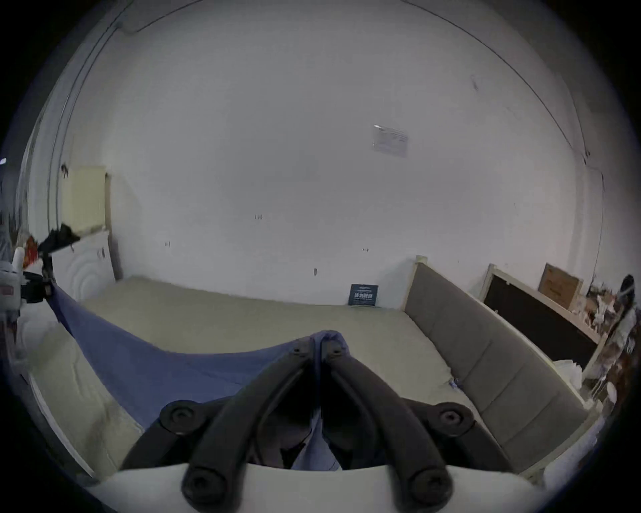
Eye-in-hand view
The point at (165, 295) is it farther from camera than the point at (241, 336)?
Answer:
yes
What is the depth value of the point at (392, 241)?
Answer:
That's 105.9 centimeters.
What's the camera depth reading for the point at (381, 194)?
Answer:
Roughly 97.6 centimeters.
